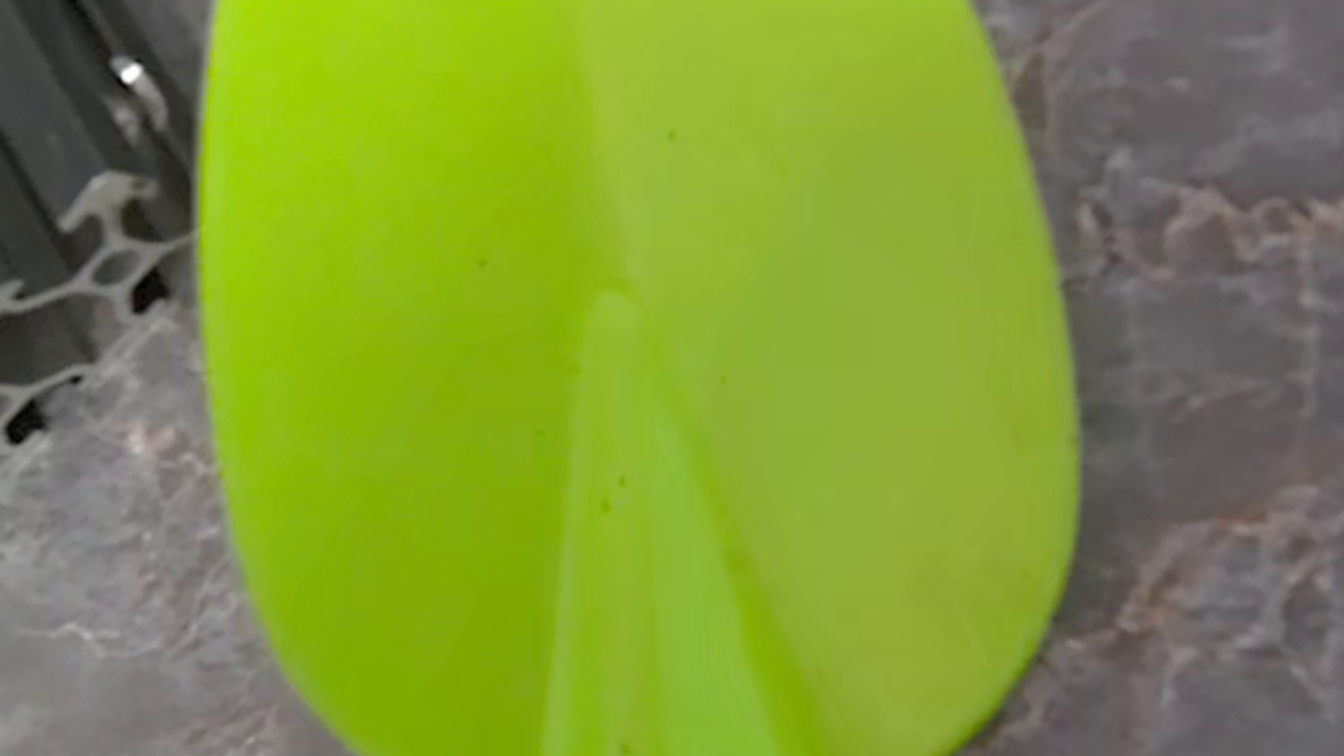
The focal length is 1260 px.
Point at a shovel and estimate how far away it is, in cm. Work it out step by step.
Pixel: (646, 399)
Edge pixels: (243, 567), (1075, 456)
Apparent size = √((1075 - 243)² + (567 - 456)²) = 839 px
True size ≈ 6.8 cm
Distance = focal length · true size / apparent size = 1260 · 6.8 / 839 = 10.2 cm
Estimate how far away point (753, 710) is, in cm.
9.5
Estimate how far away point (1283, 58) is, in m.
0.09
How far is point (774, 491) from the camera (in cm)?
9.5
